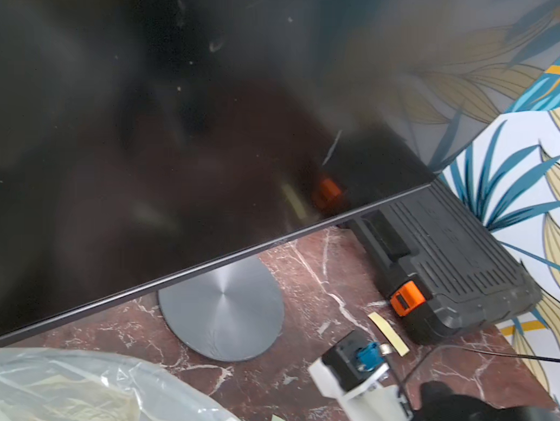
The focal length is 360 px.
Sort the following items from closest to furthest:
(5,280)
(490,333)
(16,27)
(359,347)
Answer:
(16,27) → (5,280) → (359,347) → (490,333)

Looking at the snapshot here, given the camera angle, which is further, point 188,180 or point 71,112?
point 188,180

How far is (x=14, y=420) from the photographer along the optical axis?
16.7cm

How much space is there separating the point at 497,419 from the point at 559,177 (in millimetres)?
679

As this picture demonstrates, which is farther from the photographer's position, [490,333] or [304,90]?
[490,333]

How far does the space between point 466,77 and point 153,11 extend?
1.065ft

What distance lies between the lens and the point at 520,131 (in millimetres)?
804

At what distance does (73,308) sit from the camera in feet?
0.87

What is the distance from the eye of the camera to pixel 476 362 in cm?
68.6

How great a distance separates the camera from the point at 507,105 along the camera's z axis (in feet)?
1.74

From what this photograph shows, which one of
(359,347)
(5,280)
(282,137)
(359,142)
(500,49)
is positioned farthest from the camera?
(500,49)

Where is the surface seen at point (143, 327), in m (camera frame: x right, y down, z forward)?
(-0.189, 0.151, 0.467)

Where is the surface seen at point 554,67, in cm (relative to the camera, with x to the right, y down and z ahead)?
(44.7, -22.0, 76.4)

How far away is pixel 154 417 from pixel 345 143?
252mm

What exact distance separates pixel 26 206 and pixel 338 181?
0.29m

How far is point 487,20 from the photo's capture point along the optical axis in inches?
12.88

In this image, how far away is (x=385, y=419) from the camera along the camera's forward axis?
0.911 feet

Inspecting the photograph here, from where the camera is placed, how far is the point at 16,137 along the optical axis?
0.14 meters

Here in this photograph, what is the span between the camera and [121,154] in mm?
182

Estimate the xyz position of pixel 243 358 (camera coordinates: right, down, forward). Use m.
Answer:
(-0.052, 0.192, 0.491)

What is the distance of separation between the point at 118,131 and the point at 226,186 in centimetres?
10.9

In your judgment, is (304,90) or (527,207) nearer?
(304,90)

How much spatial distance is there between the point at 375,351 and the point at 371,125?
0.17 m
